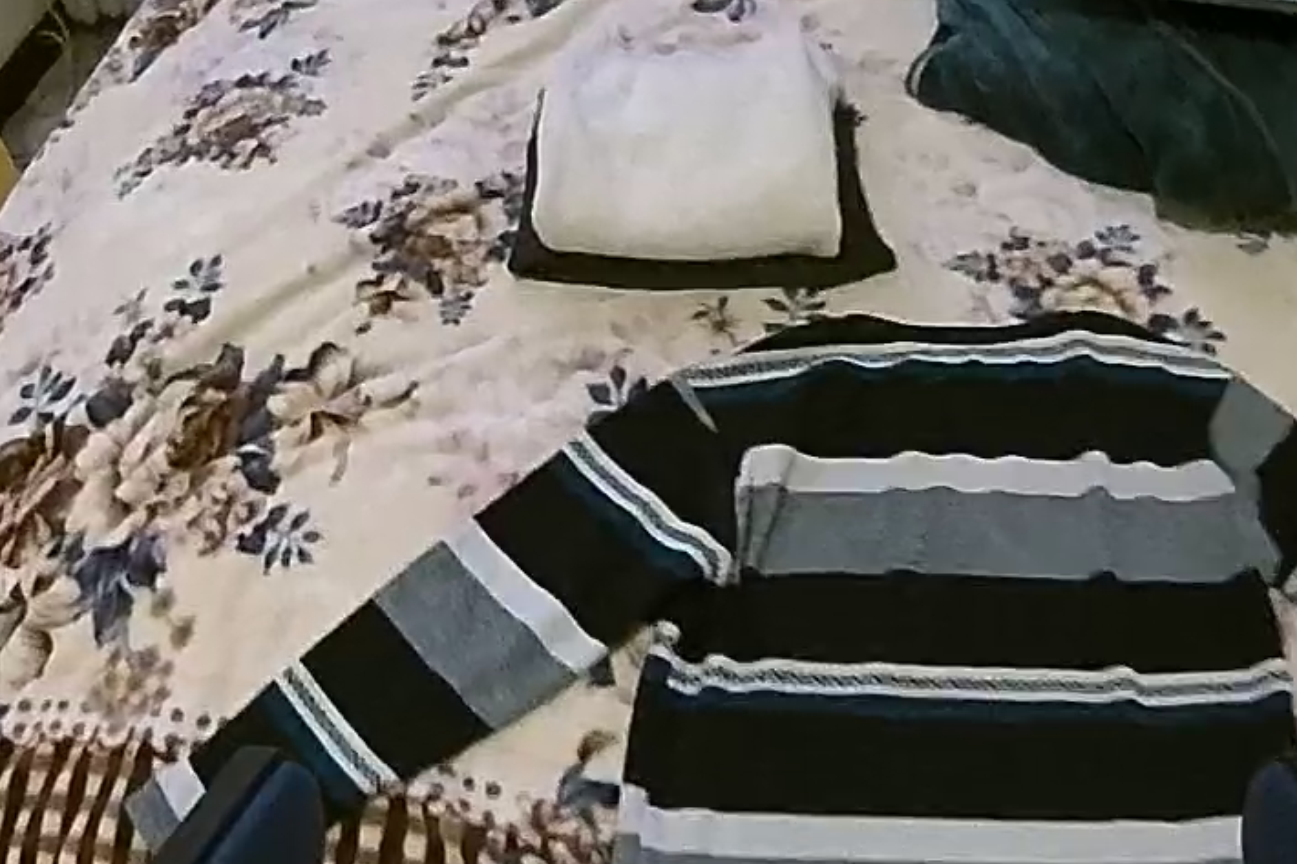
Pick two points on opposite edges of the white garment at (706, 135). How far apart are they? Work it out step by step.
Actual size: about 24.7 cm
Opposite edges: (536, 142), (834, 130)
Size in the image = sqrt((834 - 536)^2 + (142 - 130)^2) = 298 px
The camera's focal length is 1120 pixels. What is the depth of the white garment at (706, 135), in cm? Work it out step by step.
Depth = focal length * actual size / size in the image = 1120 * 24.7 / 298 = 92.8 cm
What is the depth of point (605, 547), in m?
0.765
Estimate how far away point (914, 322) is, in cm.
89.9
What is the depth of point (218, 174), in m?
1.020
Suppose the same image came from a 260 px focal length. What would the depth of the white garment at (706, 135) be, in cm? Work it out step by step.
Depth = focal length * actual size / size in the image = 260 * 24.7 / 298 = 21.6 cm
